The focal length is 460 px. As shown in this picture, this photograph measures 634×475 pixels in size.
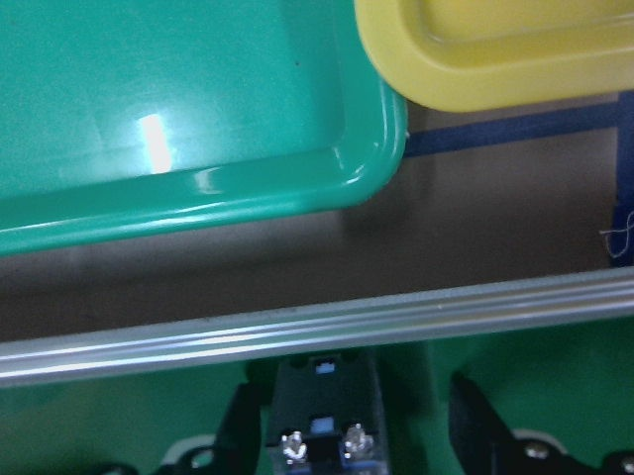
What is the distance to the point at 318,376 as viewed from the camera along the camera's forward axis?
143 millimetres

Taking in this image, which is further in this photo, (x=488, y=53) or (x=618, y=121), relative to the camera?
(x=618, y=121)

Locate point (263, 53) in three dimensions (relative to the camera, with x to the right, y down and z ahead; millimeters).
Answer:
(-22, -73, 183)

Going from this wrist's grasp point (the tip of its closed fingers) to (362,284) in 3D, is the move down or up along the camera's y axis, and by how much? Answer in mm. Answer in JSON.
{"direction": "up", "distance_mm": 36}

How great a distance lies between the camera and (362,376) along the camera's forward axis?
5.52 inches

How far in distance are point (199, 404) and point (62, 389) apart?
0.157 ft

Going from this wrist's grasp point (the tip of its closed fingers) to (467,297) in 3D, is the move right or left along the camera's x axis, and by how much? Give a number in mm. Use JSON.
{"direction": "right", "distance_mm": 36}

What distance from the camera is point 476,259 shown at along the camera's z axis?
0.679 feet

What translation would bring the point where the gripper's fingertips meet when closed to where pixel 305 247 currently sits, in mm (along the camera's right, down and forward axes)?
(-18, -53, 50)

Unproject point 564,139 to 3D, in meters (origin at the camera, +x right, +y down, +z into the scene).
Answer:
(0.100, -0.040, 0.188)

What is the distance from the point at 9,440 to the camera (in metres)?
0.169

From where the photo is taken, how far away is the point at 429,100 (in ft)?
0.521

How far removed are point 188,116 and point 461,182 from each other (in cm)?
11.8

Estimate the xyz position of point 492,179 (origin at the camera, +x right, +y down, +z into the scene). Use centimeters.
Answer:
(7.4, -2.5, 19.5)

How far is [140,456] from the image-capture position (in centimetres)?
16.7

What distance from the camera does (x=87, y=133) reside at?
0.197 meters

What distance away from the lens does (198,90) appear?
0.189m

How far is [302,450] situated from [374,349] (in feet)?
0.129

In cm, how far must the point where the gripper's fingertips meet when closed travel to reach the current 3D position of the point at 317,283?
6.7

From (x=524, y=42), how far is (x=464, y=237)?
8.1cm

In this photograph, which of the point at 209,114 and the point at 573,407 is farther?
the point at 209,114

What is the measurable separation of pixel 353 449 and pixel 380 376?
0.104 ft

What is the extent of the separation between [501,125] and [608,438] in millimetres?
120

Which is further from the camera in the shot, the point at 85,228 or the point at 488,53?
the point at 85,228

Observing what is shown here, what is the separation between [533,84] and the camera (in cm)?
15.6
